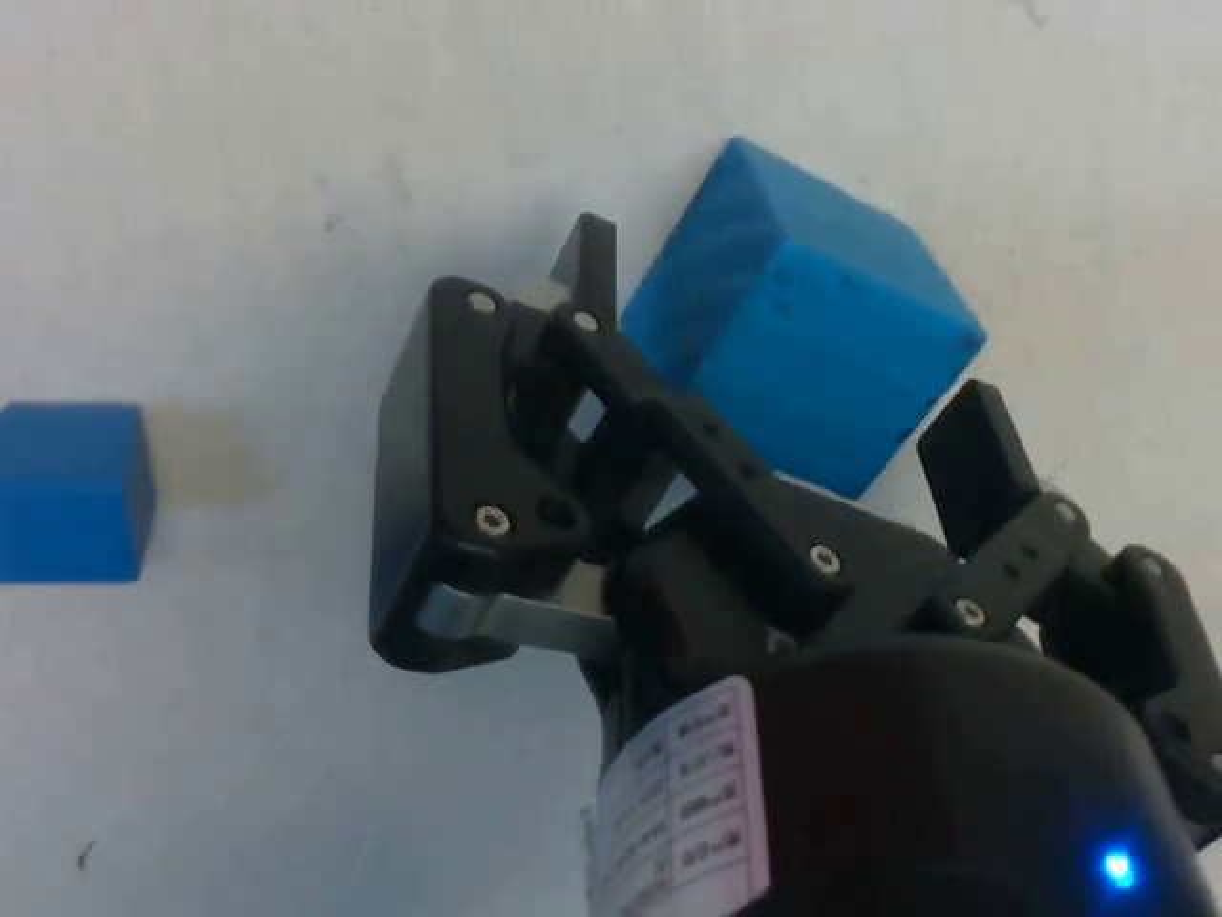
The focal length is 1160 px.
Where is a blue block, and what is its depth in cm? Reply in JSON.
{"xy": [791, 304], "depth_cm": 21.1}
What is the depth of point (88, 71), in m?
0.219
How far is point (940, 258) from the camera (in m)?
0.268
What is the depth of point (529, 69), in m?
0.230
